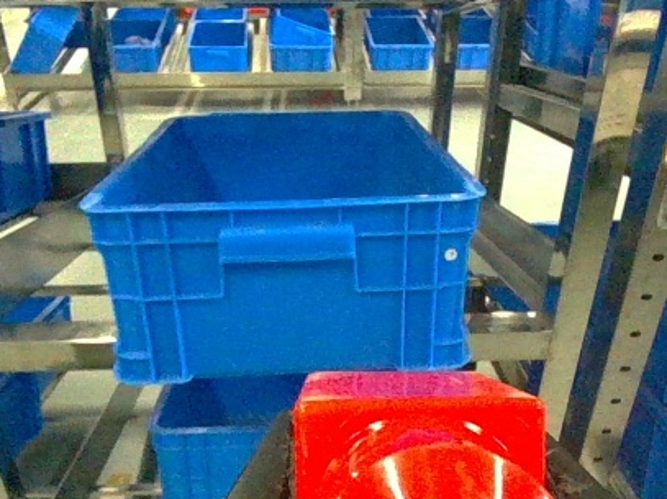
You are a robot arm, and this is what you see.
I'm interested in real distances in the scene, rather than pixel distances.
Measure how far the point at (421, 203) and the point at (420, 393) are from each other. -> approx 443 mm
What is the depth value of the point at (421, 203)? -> About 515 mm.
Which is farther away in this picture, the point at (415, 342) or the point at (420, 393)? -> I'd go with the point at (415, 342).
